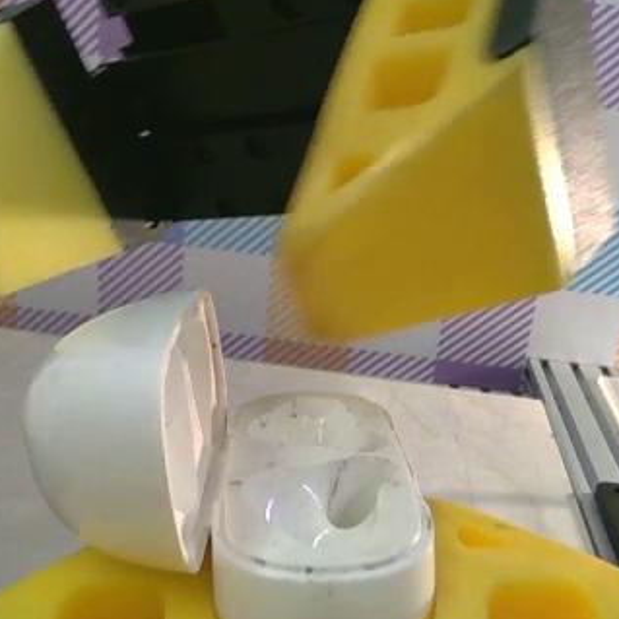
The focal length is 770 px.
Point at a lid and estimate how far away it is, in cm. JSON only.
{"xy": [127, 394], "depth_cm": 6.7}
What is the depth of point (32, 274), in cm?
15.7
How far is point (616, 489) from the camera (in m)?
0.547
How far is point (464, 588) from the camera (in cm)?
6.7
